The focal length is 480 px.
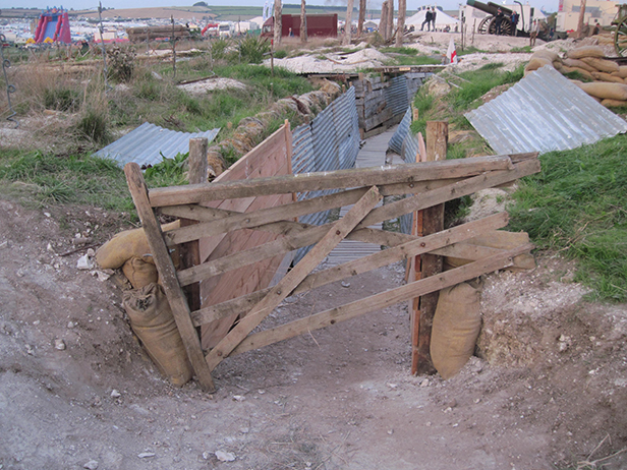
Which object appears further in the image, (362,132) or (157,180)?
(362,132)

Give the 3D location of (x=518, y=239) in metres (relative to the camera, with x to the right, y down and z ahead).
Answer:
(1.49, 0.03, 3.52)

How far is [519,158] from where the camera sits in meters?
3.35

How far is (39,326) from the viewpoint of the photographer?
3057 mm

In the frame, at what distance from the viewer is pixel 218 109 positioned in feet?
28.9

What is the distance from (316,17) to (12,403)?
44486mm

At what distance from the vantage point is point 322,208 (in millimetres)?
3297

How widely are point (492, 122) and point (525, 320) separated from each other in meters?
3.93

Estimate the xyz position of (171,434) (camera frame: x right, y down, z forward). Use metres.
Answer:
(-0.86, 1.21, 2.93)

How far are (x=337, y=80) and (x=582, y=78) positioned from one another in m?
8.58

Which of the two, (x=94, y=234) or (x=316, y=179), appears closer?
(x=316, y=179)

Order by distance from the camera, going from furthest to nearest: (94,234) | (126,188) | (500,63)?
(500,63), (126,188), (94,234)

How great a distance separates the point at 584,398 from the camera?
9.00 feet

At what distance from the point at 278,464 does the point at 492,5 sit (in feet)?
124

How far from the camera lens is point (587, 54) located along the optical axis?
25.7 feet

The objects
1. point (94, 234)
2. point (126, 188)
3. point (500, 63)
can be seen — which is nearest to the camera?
point (94, 234)

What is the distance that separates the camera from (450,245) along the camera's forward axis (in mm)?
3520

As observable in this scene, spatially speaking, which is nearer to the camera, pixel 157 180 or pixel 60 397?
pixel 60 397

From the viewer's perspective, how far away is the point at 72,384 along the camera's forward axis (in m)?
2.90

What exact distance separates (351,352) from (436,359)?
103 centimetres

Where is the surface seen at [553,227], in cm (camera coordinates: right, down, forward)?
(185, -6, 374)

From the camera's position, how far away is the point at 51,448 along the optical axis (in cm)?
239

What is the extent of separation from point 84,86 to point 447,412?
22.6 ft
